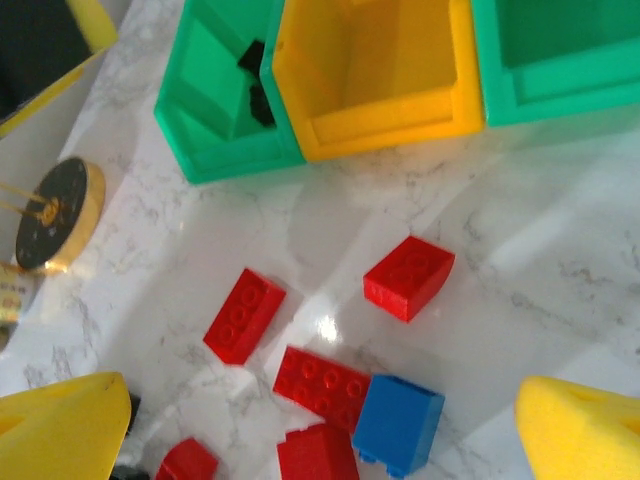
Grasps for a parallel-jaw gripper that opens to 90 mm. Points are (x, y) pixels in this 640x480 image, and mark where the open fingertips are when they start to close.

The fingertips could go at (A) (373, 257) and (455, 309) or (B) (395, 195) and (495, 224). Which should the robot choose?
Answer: A

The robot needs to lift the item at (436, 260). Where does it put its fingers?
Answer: [[361, 257], [468, 315]]

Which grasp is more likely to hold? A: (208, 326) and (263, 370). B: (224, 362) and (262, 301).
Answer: A

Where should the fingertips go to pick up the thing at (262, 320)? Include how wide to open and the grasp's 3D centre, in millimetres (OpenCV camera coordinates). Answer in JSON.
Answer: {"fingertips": [[212, 361], [269, 258]], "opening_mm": 90, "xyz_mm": [-60, 51, 301]}

